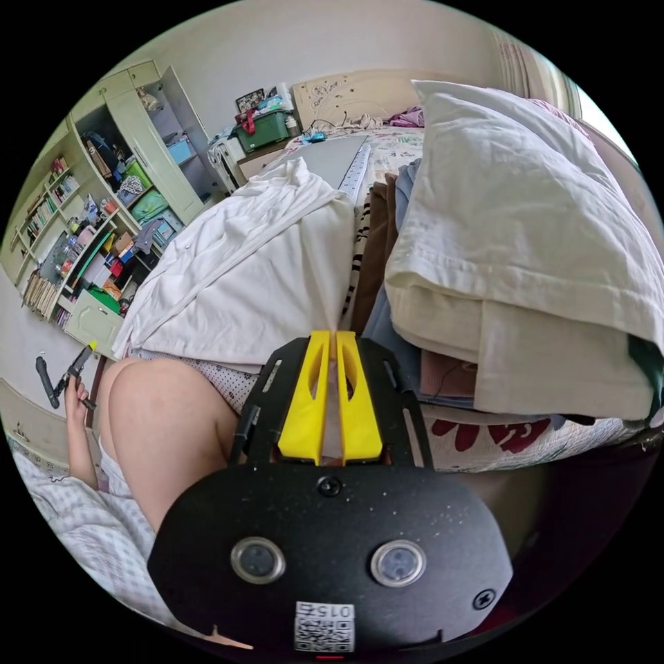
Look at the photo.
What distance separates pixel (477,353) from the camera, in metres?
0.104 m

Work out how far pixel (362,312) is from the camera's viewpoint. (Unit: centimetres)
25.9 cm

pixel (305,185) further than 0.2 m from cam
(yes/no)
Yes

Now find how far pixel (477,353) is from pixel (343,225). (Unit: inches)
14.1 in

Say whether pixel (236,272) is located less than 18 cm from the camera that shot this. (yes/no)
No

